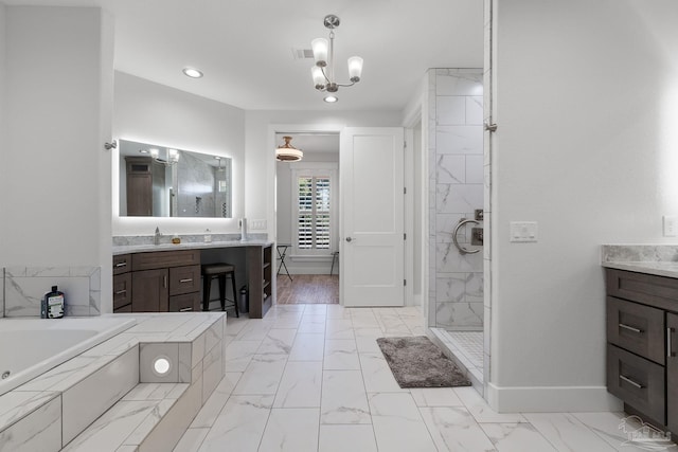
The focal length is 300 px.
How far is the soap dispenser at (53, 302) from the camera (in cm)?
197.6
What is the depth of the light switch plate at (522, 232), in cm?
173.6
